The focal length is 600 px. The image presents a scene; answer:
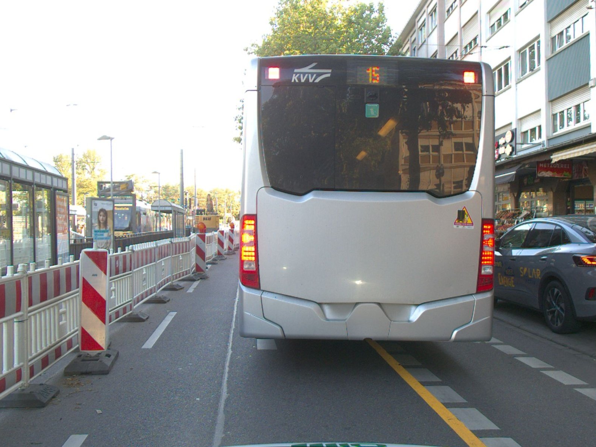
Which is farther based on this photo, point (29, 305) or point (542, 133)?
point (542, 133)

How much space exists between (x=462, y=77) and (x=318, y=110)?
4.66 feet

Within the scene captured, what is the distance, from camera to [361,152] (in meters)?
5.72

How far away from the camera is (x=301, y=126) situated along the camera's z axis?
570 cm

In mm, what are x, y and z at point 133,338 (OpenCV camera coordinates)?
(-2153, 1437, 7929)

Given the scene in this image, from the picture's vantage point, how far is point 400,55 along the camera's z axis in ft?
19.1

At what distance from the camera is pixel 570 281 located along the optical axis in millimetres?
8162

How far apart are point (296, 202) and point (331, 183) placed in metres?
0.37

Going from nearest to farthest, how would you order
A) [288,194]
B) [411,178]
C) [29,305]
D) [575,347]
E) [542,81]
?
[29,305] → [411,178] → [288,194] → [575,347] → [542,81]

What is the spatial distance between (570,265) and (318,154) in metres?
4.46

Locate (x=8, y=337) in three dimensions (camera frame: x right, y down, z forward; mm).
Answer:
(-2208, 829, 4623)

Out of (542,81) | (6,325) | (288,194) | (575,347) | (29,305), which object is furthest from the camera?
(542,81)

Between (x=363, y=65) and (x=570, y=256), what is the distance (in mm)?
4392

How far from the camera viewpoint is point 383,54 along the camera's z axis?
5745 millimetres

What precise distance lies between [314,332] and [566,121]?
18.6 m

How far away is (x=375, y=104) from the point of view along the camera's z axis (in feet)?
18.7

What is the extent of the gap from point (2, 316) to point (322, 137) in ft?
10.1

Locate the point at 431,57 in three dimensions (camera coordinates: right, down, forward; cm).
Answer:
(129, -154, 581)

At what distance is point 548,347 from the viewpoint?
24.9 ft

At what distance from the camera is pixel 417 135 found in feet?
18.9

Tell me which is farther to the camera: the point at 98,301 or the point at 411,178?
the point at 98,301

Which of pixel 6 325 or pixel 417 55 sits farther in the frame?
pixel 417 55

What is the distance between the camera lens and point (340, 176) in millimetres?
5672
